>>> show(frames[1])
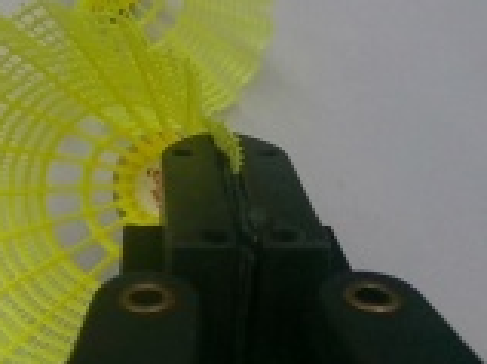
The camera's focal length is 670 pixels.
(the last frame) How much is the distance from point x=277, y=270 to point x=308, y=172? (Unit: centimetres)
12.7 cm
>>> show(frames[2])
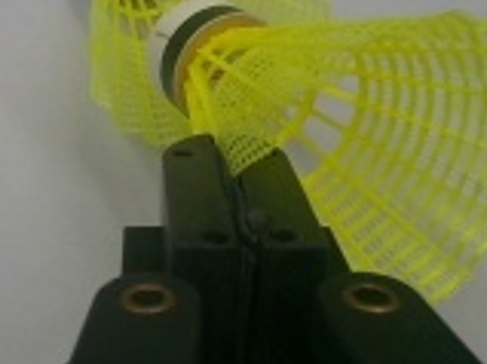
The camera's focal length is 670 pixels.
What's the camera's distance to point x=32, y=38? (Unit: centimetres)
18.9 cm
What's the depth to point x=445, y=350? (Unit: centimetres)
6.7 cm
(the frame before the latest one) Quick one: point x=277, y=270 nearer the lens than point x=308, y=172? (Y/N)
Y
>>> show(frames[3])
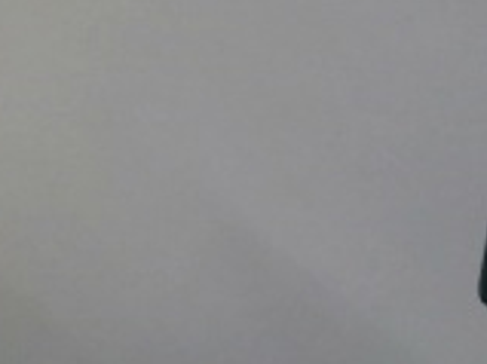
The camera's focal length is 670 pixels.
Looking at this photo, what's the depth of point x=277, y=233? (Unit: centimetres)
19.7 cm
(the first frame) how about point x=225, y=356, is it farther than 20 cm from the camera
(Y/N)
N
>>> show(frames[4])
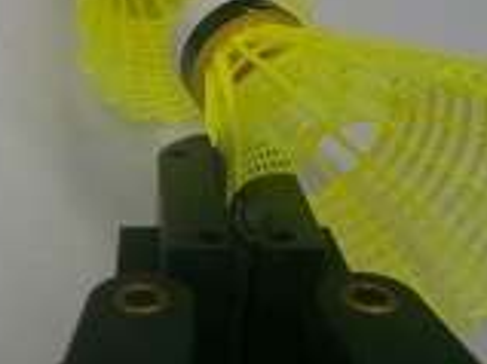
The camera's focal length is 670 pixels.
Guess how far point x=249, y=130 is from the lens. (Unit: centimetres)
11.2 cm
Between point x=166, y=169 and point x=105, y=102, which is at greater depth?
point x=105, y=102
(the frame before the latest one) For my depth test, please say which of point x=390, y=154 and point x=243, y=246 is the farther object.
point x=390, y=154
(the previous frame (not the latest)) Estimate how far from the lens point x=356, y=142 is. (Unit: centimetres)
23.2 cm
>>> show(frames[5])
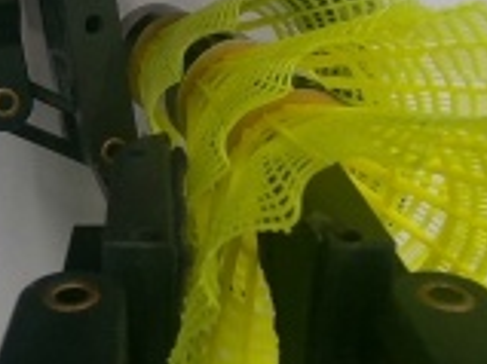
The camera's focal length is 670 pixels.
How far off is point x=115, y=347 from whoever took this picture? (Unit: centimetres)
6.1 cm
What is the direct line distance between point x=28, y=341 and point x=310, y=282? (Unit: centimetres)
3.2 cm
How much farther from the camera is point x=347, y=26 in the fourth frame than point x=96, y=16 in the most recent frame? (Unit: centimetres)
10.4 cm
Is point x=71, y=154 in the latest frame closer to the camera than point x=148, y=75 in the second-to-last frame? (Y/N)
Y
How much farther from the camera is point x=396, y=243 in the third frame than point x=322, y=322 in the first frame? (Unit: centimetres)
13.5 cm
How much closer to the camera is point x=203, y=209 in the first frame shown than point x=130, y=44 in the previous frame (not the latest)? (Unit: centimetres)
9.5 cm
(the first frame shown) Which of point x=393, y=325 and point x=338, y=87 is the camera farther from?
point x=338, y=87
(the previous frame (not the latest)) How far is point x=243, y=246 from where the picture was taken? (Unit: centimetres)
8.2 cm
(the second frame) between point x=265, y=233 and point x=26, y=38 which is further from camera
point x=26, y=38
